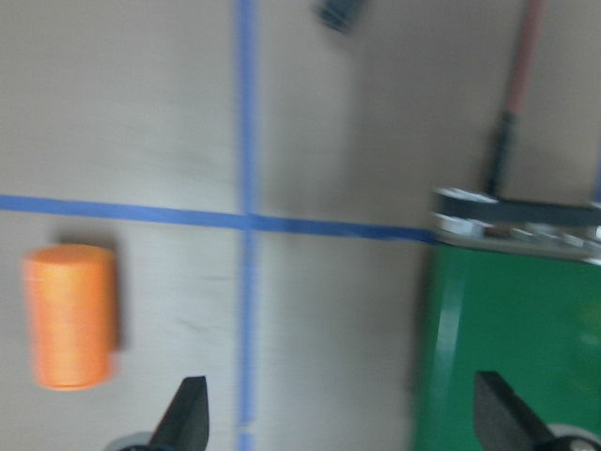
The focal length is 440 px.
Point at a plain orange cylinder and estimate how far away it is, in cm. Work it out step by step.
Position in the image: (69, 277)
Opposite edges: (69, 244), (69, 389)
Apparent span = 389 - 244 = 145 px
True span: about 9.0 cm
Depth = focal length * true span / apparent span = 440 * 9.0 / 145 = 27.3 cm
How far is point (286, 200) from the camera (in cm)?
28.6
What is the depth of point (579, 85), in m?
0.278
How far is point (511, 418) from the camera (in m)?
0.117
